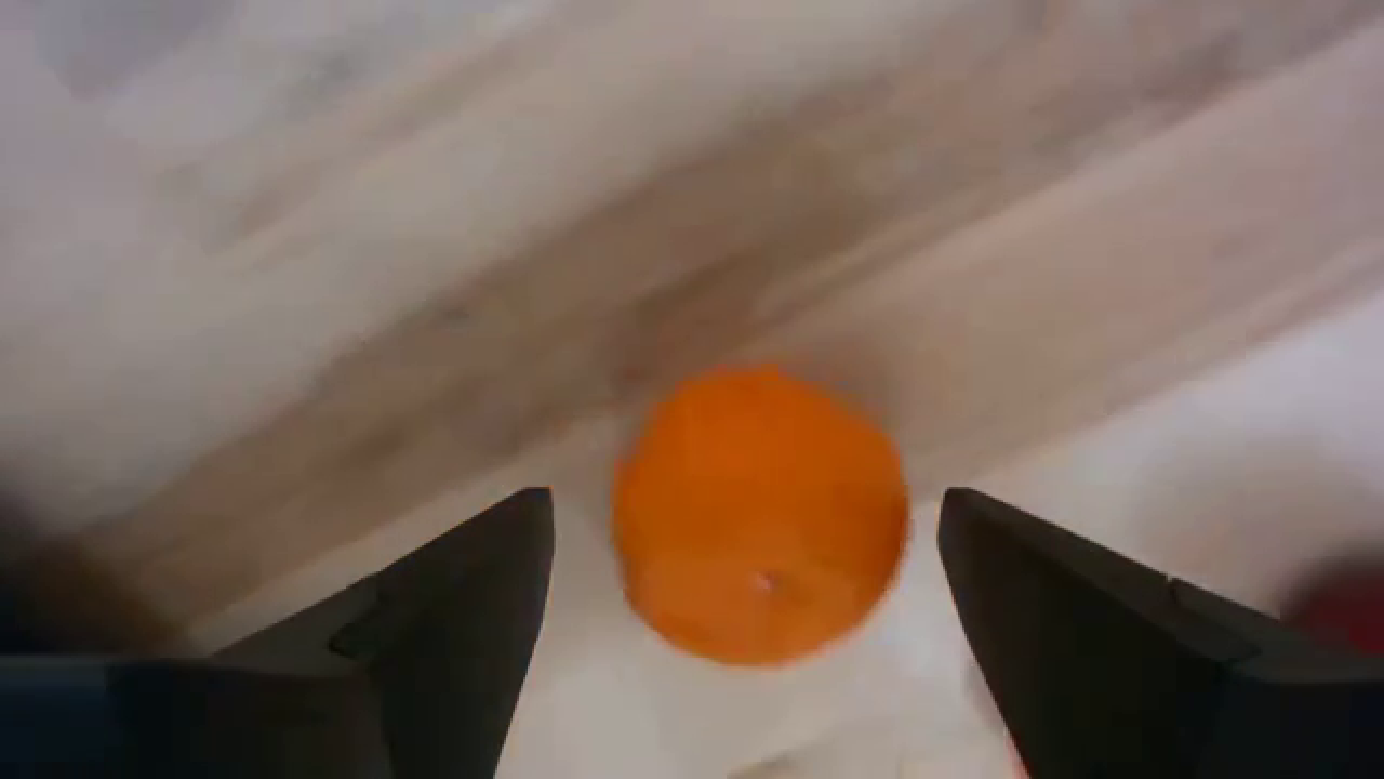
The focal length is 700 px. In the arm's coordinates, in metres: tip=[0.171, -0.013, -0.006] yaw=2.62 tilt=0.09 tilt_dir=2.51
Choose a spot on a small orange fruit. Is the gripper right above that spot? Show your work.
Small orange fruit: pixel (755, 516)
Where the gripper would land: (761, 519)
Gap right in the image ≈ -0.005 m
Gap up in the image ≈ 0.010 m
Image right, in the arm's axes = (cos(yaw), sin(yaw)) = (cos(2.62), sin(2.62)) = (-0.867, 0.498)
Image up, in the arm's axes = (-sin(yaw), cos(yaw)) = (-0.498, -0.867)
Move = gap right × image right + gap up × image up = -0.005 × (-0.867, 0.498) + 0.010 × (-0.498, -0.867) = (-0.001, -0.011) m
Target = tip + move = (0.171, -0.013) + (-0.001, -0.011) = (0.170, -0.024) m
Length of the move = √((-0.001)² + (-0.011)²) = 0.011 m
Lined up (within 0.02 m)? 0.011 < 0.02, so yes
